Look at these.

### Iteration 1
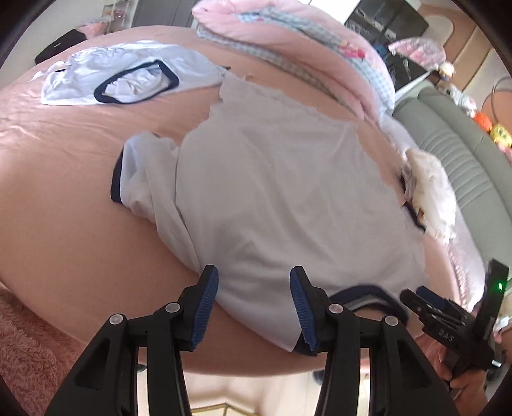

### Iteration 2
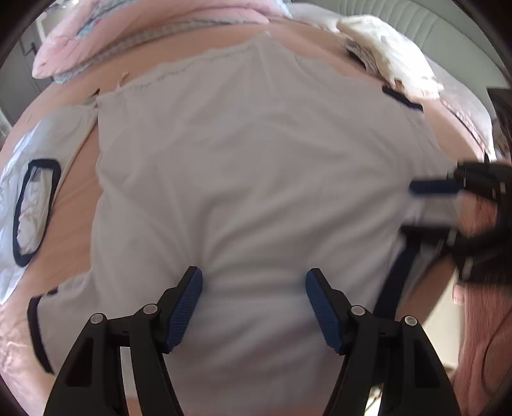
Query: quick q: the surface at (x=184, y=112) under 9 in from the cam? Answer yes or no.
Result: yes
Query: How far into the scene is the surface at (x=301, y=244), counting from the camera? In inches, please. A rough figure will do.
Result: 5 in
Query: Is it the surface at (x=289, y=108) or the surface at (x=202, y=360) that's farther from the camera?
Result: the surface at (x=289, y=108)
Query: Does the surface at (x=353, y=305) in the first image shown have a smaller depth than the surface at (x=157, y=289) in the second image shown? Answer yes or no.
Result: no
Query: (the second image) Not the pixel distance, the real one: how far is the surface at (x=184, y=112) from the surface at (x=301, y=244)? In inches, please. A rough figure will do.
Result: 7 in
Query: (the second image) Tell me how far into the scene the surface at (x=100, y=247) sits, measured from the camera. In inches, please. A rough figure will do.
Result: 5 in
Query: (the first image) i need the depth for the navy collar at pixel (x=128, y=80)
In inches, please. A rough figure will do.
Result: 8 in
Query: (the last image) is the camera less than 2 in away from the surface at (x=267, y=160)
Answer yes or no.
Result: no
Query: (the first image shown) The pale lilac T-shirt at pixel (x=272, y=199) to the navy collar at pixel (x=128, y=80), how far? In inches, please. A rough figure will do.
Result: 11 in
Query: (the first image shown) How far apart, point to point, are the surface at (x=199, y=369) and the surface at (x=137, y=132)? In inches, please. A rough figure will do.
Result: 9 in
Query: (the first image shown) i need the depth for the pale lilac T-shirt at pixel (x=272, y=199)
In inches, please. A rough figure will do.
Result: 7 in
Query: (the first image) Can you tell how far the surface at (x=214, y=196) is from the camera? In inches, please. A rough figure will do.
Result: 6 in
